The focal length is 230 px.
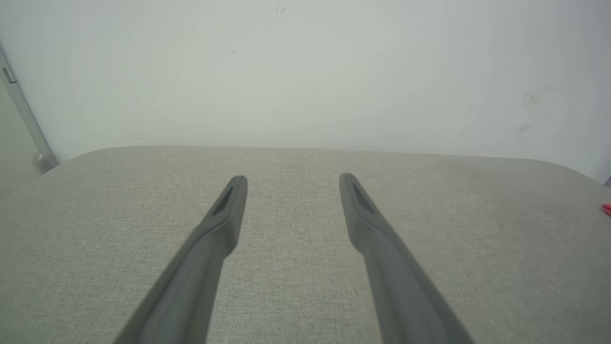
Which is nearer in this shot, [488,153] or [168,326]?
[168,326]

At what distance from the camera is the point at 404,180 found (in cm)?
38.5

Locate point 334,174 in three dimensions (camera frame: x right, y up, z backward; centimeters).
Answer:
(5.0, -1.7, -38.7)

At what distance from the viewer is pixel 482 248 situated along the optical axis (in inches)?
10.48

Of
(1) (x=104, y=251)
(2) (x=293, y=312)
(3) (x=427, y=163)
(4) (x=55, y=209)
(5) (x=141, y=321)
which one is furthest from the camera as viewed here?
(3) (x=427, y=163)

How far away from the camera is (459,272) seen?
0.238m

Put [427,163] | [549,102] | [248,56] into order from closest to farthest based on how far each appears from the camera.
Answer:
[427,163], [248,56], [549,102]

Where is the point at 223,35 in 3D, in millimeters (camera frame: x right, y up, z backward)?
(-186, 298, -537)

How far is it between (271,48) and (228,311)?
53.8 cm

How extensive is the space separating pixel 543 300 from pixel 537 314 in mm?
21

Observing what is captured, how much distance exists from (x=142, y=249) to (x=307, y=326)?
0.606 feet

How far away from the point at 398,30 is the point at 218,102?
47.9cm

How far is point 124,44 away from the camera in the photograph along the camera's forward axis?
534 millimetres

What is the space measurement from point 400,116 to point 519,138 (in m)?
0.414

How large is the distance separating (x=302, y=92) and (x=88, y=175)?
0.467m

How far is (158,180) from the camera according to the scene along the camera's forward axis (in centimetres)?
35.1

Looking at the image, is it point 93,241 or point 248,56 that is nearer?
point 93,241

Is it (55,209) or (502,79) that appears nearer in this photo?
(55,209)

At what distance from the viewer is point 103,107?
0.604 metres

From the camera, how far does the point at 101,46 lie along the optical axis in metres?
0.532

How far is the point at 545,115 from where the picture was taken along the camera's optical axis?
2.232 ft

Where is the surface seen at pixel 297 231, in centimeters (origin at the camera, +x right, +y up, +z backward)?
(-0.8, -7.9, -27.2)

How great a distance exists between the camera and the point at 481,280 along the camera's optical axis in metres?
0.232
